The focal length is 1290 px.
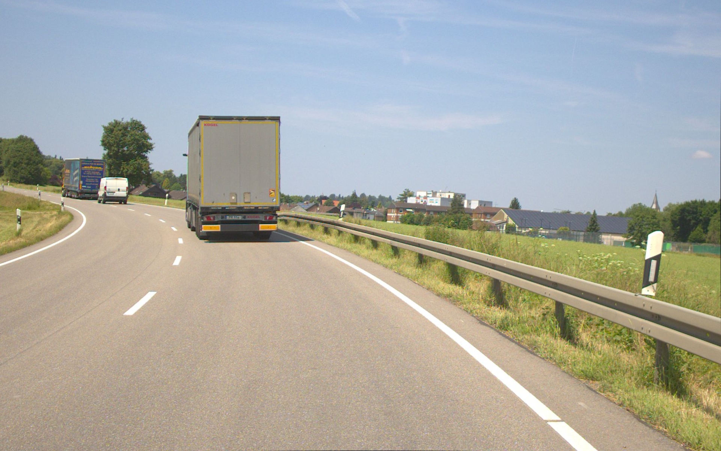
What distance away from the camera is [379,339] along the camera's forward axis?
13.9 metres

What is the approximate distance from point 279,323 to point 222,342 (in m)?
2.00

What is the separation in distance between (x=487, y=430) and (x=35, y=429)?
301cm

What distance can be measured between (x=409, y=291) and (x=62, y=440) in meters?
13.0

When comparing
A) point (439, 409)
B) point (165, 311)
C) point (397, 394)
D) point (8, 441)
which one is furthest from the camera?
point (165, 311)

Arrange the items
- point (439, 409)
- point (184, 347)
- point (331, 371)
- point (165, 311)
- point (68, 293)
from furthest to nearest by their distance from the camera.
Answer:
1. point (68, 293)
2. point (165, 311)
3. point (184, 347)
4. point (331, 371)
5. point (439, 409)

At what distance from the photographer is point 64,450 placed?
7780 mm

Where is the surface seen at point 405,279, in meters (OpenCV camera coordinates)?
(0.86, 1.05, 23.28)

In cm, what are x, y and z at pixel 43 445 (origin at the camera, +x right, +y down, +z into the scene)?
(-196, 139, 803)

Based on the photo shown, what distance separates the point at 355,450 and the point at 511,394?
2377 millimetres

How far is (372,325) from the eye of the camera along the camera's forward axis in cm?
1533

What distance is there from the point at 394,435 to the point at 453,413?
3.40ft

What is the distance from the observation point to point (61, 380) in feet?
35.3

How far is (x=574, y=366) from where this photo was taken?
11521 mm

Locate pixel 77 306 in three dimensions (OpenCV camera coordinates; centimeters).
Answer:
(-391, 119, 1793)

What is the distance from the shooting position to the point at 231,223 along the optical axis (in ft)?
130

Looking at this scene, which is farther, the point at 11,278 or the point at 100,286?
the point at 11,278

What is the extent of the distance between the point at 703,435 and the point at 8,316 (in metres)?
10.8

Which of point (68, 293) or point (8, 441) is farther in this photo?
point (68, 293)

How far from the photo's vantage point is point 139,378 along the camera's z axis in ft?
35.9

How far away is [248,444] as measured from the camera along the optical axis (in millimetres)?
8111

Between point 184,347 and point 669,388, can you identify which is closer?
point 669,388

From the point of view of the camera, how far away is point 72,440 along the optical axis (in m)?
8.15
